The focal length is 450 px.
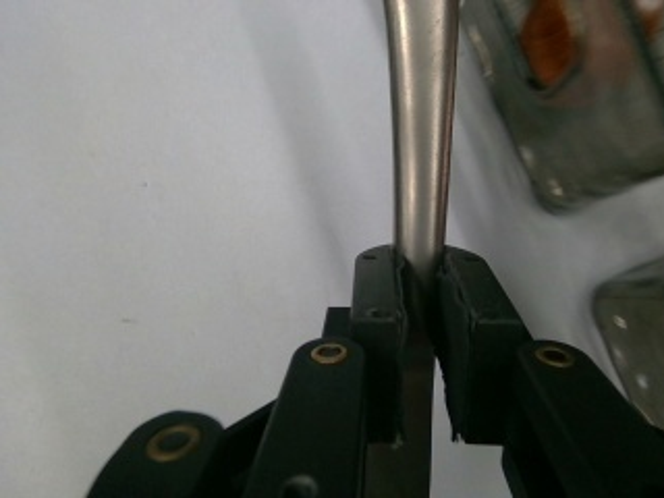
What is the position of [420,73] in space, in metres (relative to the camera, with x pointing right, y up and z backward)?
(0.015, 0.030, -0.075)

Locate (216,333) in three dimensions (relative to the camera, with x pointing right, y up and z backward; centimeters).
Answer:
(-4.0, -3.0, -16.2)

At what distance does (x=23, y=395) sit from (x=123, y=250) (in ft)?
0.197

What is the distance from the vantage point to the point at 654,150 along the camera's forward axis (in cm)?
9.8

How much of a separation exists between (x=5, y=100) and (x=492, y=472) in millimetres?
219

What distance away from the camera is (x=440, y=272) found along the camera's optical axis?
0.289 ft

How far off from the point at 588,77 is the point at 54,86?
178 mm

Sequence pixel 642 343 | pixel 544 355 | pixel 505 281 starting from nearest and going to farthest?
pixel 544 355 < pixel 642 343 < pixel 505 281

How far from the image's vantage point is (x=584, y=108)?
113mm

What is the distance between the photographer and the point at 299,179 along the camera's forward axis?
16.4cm

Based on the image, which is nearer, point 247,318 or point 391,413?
point 391,413

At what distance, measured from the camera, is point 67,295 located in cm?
16.6

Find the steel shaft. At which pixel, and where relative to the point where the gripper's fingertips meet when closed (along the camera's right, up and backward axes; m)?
(422,133), offset (-0.003, 0.029, 0.034)

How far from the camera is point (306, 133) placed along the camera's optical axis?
0.543 ft

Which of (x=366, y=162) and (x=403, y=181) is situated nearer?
(x=403, y=181)

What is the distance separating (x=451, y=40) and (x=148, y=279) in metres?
0.132

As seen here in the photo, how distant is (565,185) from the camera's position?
136mm

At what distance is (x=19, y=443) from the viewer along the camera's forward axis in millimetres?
163
